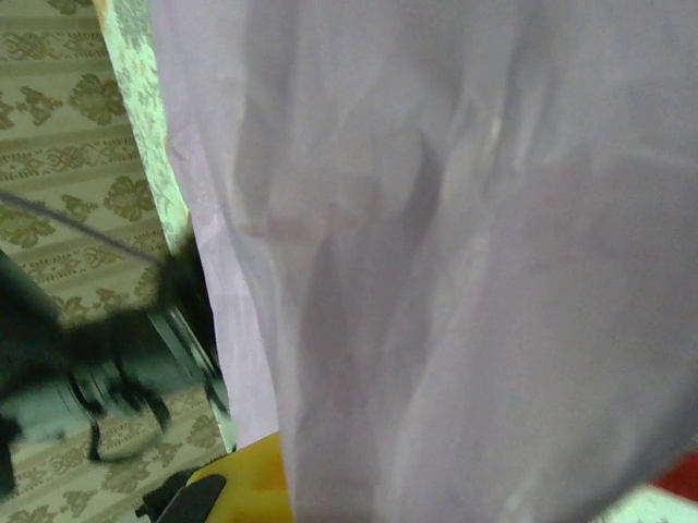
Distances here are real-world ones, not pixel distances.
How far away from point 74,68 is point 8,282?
0.529m

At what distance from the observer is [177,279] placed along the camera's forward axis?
216 mm

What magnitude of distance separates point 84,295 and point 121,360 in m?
0.487

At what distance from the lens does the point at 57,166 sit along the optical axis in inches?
22.70

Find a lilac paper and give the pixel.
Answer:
[458,240]

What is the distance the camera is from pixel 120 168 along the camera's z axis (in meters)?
0.623

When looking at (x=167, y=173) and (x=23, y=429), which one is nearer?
(x=23, y=429)

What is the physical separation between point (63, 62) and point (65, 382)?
541 mm

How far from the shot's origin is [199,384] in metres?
0.226

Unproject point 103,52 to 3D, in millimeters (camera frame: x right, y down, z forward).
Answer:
(-349, -292, 590)

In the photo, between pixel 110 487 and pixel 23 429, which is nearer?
pixel 23 429

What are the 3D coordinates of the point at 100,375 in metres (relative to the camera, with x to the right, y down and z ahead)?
(-0.127, 0.058, 0.214)

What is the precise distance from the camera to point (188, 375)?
0.222m

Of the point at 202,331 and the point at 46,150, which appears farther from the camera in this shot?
the point at 46,150

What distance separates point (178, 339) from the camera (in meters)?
0.216

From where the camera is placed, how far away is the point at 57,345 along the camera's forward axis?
206mm

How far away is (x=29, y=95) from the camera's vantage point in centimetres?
54.8

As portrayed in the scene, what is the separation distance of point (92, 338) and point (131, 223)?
47.9 centimetres
